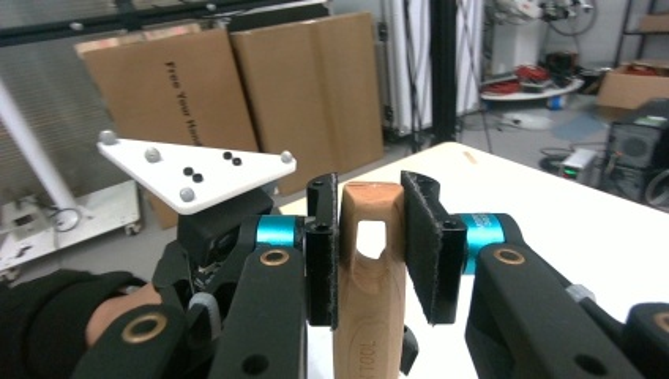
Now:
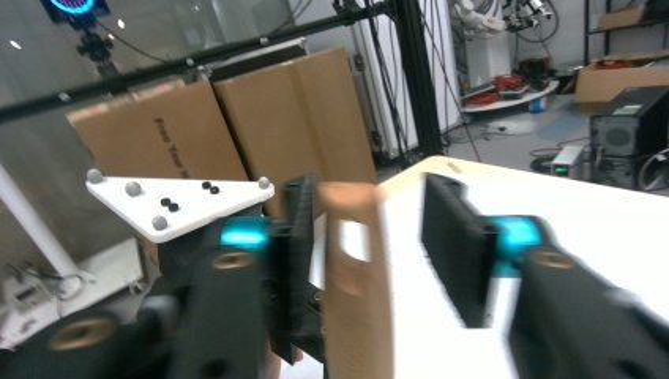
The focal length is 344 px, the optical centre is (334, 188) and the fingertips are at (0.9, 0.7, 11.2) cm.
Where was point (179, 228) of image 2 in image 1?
[205, 201]
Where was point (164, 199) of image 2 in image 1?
[187, 169]
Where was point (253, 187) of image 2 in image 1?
[276, 161]
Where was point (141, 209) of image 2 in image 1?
[162, 177]
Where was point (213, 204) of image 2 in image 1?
[237, 177]
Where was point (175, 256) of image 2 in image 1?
[198, 227]
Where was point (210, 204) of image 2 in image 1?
[234, 177]
